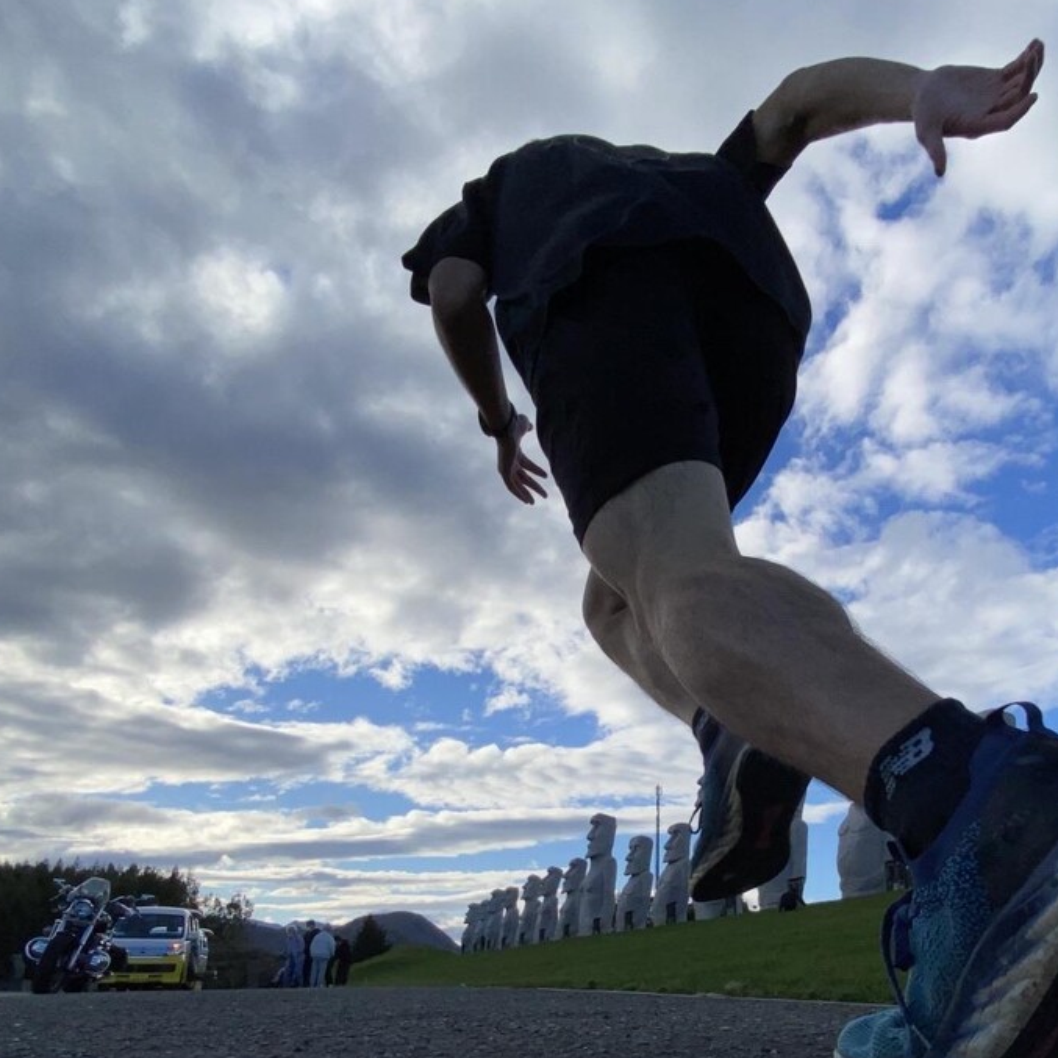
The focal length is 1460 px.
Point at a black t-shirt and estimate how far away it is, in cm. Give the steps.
Pixel: (608, 211)
Endpoints: (405, 252), (766, 211)
Size in the image = √((766 − 405)² + (252 − 211)²) = 363 px
Actual size ≈ 47.5 cm
Depth = focal length × actual size ÷ size in the image = 1460 × 47.5 ÷ 363 = 191.0 cm
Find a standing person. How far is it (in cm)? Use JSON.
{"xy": [766, 643], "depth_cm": 164.3}
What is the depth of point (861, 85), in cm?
195.9
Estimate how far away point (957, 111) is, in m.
1.810
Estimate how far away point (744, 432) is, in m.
2.024
